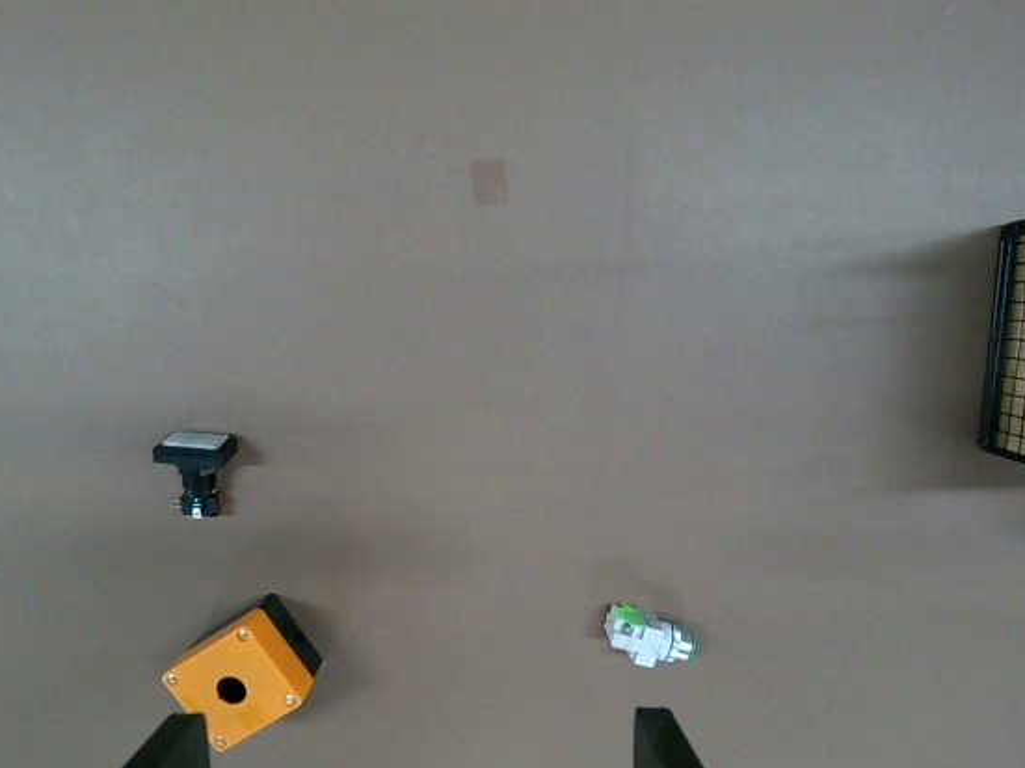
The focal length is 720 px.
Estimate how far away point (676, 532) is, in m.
0.54
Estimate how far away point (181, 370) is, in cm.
53.1
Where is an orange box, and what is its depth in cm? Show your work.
Pixel: (248, 674)
Endpoints: (214, 630), (276, 719)
Size in the image = sqrt((276 - 214)^2 + (719 - 630)^2) = 108 px
True size ≈ 7.6 cm
Distance from the camera = focal length * true size / size in the image = 720 * 7.6 / 108 = 50.7 cm
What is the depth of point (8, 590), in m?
0.57
